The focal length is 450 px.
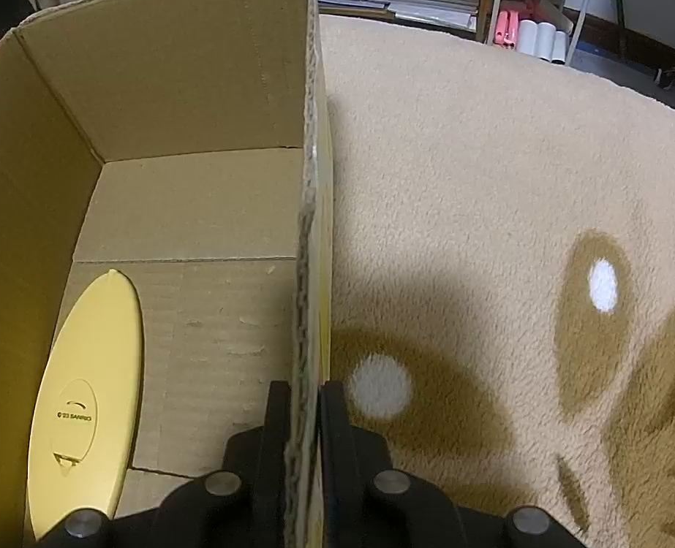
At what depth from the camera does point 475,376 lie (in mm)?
181

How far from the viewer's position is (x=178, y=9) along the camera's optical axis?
15.5 cm

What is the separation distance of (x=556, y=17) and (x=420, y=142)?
91.2 cm

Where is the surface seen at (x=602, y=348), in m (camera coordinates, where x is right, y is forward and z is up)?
(0.124, 0.182, -0.034)

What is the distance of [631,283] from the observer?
197mm

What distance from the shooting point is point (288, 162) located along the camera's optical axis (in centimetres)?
23.2

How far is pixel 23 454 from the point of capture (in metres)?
0.160

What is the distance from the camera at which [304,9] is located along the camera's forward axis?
0.516ft

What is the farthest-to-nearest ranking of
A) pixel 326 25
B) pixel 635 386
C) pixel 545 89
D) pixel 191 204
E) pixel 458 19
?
pixel 458 19 → pixel 326 25 → pixel 545 89 → pixel 191 204 → pixel 635 386

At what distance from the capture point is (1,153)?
0.152 metres

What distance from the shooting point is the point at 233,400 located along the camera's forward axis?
0.178 meters

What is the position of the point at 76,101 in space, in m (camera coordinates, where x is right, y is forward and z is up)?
(-0.133, 0.191, 0.090)

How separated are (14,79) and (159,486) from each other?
0.193 metres

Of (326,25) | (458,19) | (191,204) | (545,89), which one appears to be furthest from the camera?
(458,19)

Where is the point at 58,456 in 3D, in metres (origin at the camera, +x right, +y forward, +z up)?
(-0.123, 0.161, -0.082)

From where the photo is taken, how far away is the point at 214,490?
0.241 ft

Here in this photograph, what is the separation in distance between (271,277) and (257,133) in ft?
0.258

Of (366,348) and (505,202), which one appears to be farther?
(505,202)

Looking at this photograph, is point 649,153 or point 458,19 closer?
point 649,153

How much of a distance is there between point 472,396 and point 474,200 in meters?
0.102

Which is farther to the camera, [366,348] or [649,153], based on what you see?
[649,153]

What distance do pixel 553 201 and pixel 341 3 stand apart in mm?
861

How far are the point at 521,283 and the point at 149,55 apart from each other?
7.94 inches
